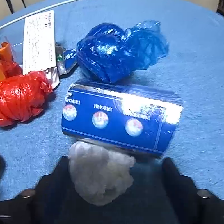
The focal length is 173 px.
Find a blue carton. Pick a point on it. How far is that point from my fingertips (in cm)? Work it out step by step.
Where the fingertips would meet: pixel (115, 160), depth ≈ 12.9 cm
Blue carton: pixel (119, 117), depth ≈ 11.6 cm
Forward = object depth − fingertip depth = 11.6 − 12.9 = -1.3 cm
Right of the fingertips ≈ 0.3 cm
Down from the fingertips ≈ -3.3 cm
Distance = √(forward² + right² + down²) = √((-1.3)² + 0.3² + (-3.3)²) = 3.6 cm
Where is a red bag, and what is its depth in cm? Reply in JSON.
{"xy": [15, 97], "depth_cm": 14.0}
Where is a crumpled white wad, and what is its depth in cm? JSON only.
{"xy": [101, 176], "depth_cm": 12.4}
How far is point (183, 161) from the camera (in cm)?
13.8
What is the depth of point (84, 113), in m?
0.122
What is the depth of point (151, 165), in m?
0.139
